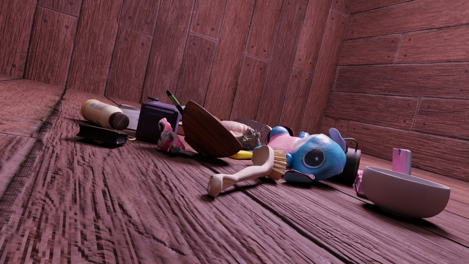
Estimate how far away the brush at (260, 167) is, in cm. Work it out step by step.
Edges: (209, 179), (286, 159)
Actual size across the line of sight ≈ 12.4 cm
Size in the image = sqrt((286 - 209)^2 + (179 - 159)^2) = 80 px
Focal length ≈ 340 px
Depth = focal length * actual size / size in the image = 340 * 12.4 / 80 = 52.7 cm
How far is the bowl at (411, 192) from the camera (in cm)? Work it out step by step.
Edges: (361, 183), (446, 205)
Actual size across the line of sight ≈ 14.9 cm
Size in the image = sqrt((446 - 361)^2 + (205 - 183)^2) = 88 px
Depth = focal length * actual size / size in the image = 340 * 14.9 / 88 = 57.6 cm
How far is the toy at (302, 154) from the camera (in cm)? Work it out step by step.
Edges: (267, 144), (346, 144)
Actual size across the line of sight ≈ 17.0 cm
Size in the image = 346 - 267 = 79 px
Depth = focal length * actual size / size in the image = 340 * 17.0 / 79 = 73.2 cm
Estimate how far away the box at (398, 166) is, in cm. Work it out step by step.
Edges: (354, 184), (411, 156)
Actual size across the line of sight ≈ 14.1 cm
Size in the image = sqrt((411 - 354)^2 + (184 - 156)^2) = 64 px
Depth = focal length * actual size / size in the image = 340 * 14.1 / 64 = 74.9 cm
